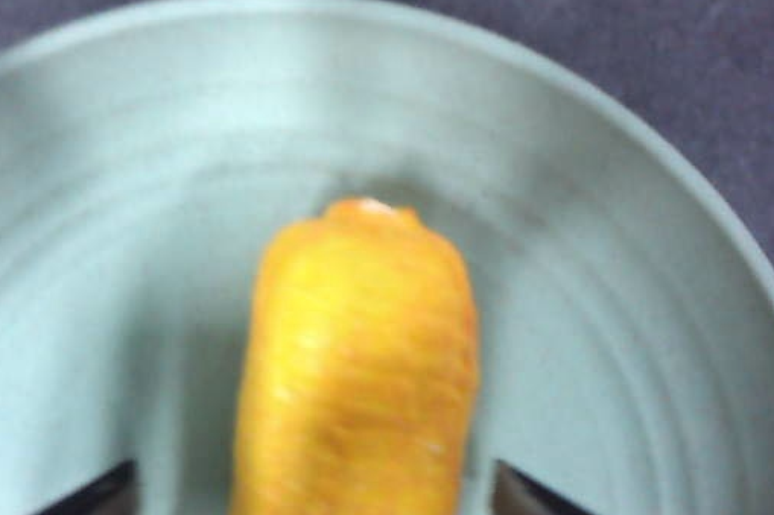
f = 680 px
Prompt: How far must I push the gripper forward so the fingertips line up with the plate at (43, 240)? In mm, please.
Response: 16

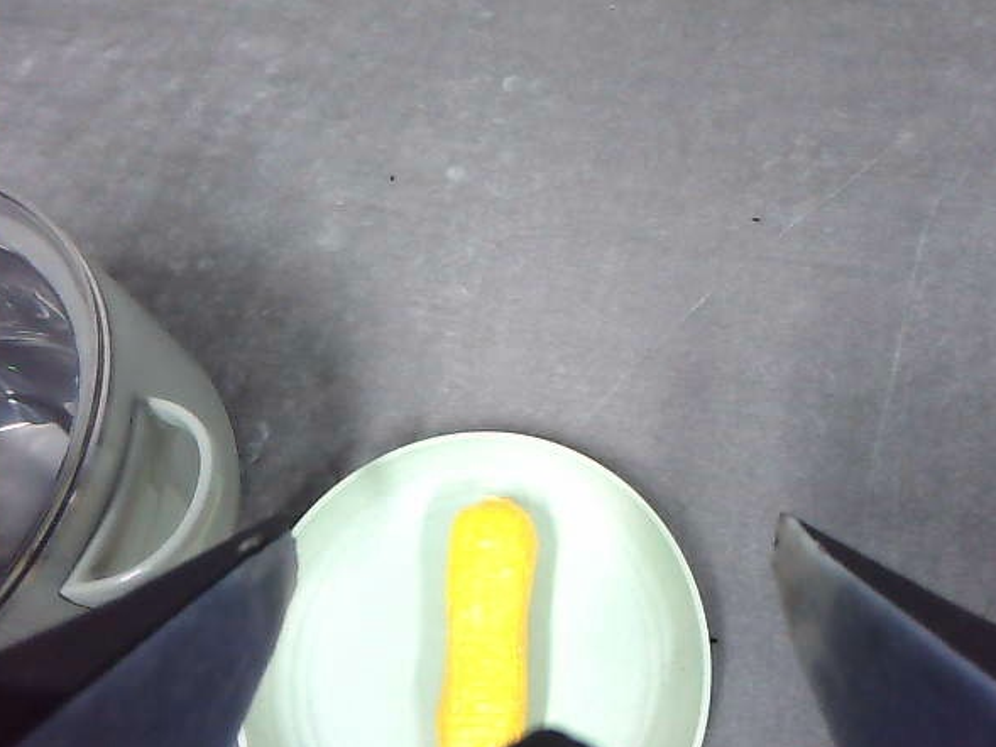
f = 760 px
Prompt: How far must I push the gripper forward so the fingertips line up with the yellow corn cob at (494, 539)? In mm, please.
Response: 166

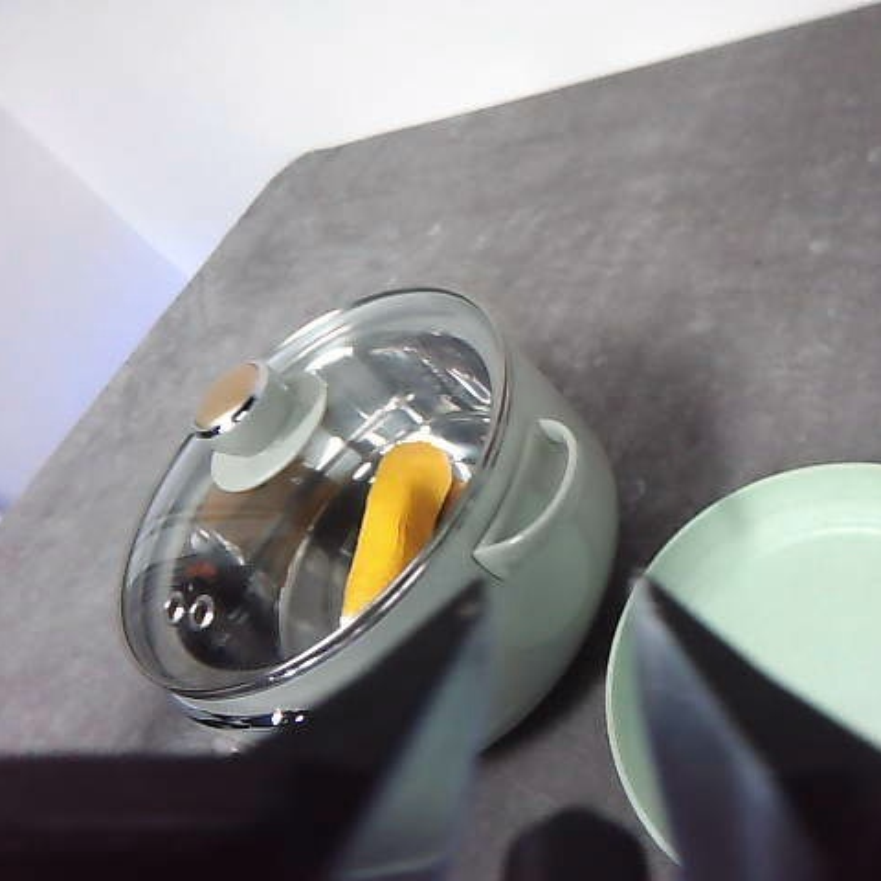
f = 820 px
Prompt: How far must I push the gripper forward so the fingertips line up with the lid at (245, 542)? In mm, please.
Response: 325

